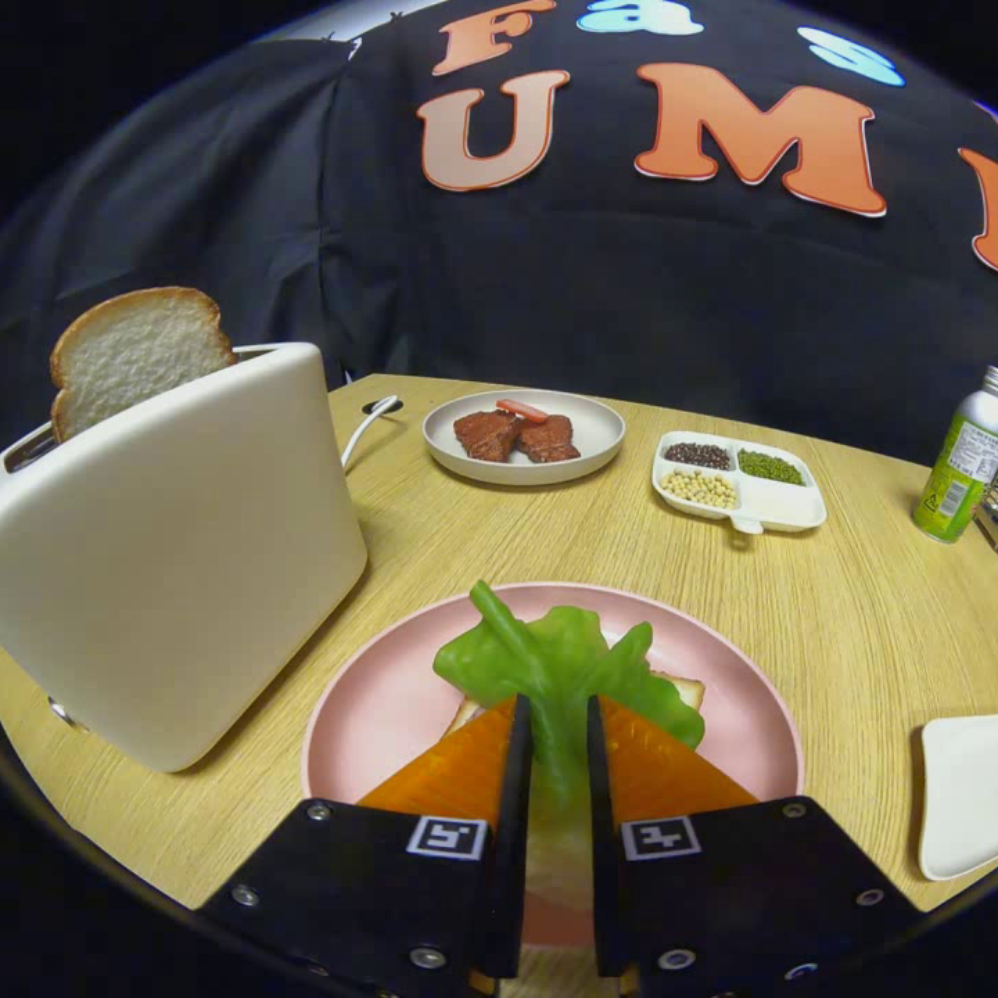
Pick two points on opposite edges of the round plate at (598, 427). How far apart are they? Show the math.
Real span: about 21.4 cm
Opposite edges: (424, 436), (623, 436)
Apparent span = 623 - 424 = 199 px
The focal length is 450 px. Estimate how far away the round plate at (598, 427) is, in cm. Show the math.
Depth = focal length * real span / apparent span = 450 * 21.4 / 199 = 48.4 cm
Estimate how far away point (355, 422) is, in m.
0.534
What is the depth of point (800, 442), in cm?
56.6
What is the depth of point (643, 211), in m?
0.530
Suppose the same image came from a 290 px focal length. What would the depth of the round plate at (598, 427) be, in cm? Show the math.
Depth = focal length * real span / apparent span = 290 * 21.4 / 199 = 31.2 cm
